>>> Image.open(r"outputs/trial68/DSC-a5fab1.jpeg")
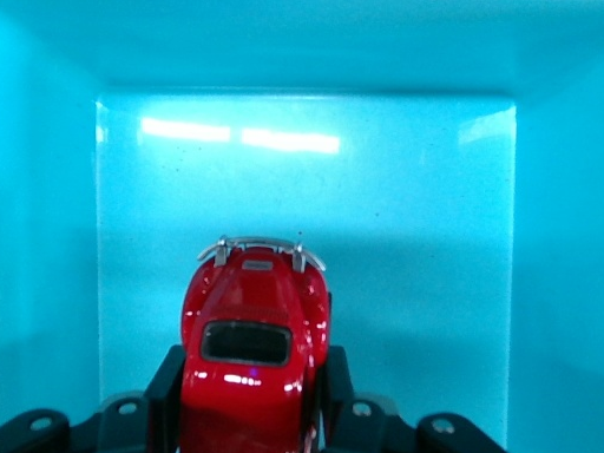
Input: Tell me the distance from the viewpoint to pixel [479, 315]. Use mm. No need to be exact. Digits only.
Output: 244
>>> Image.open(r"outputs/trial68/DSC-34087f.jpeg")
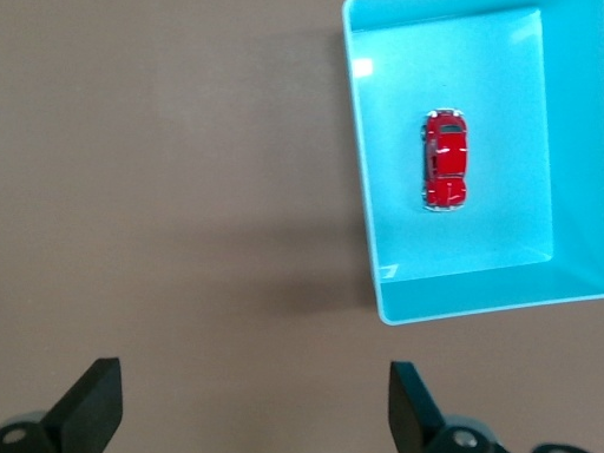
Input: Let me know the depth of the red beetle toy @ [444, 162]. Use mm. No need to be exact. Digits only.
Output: 495
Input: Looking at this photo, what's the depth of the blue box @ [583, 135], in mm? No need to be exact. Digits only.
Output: 465
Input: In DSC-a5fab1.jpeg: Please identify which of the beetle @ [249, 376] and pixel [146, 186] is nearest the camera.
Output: beetle @ [249, 376]
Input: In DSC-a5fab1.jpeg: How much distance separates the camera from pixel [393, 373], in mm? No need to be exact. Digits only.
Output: 245
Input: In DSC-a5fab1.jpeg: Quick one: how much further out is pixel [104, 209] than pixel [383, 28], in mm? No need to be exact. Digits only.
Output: 72
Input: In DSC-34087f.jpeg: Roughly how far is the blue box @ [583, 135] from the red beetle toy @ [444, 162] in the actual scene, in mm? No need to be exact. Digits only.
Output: 138
